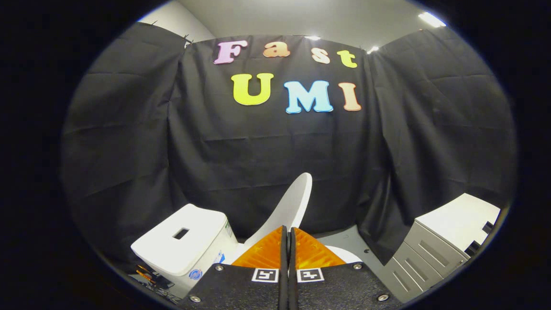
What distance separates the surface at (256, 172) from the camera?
Around 1076 mm.
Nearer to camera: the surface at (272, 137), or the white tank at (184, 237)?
The white tank at (184, 237).
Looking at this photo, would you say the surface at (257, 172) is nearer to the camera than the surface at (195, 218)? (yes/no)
No.
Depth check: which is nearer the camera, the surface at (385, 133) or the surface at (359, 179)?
The surface at (385, 133).
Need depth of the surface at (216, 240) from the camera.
Around 390 mm.
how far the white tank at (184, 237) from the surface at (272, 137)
Around 873 mm.
